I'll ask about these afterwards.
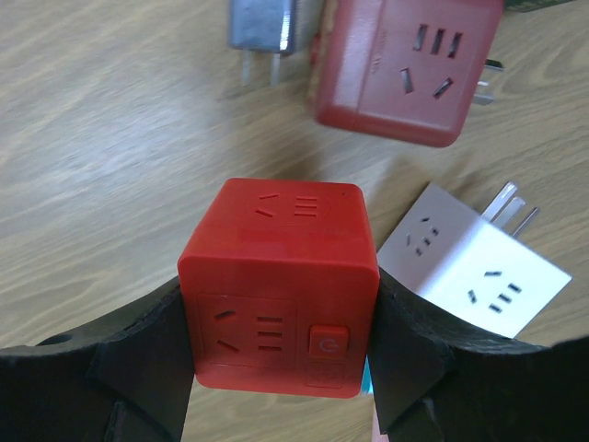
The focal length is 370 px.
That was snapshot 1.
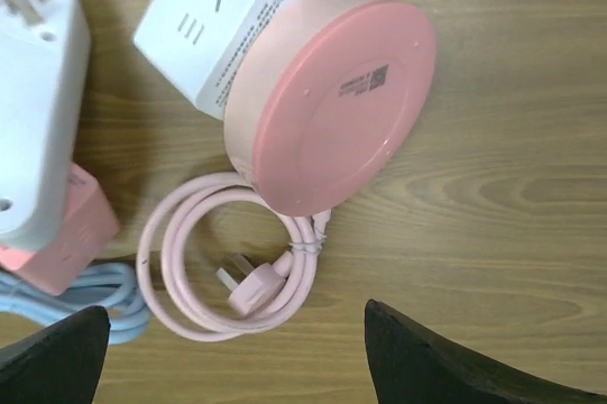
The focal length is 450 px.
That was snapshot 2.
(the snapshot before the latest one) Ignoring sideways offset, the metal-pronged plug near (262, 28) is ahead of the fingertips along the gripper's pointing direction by 77 mm.
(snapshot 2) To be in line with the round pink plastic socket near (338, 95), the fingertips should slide 43 mm right.
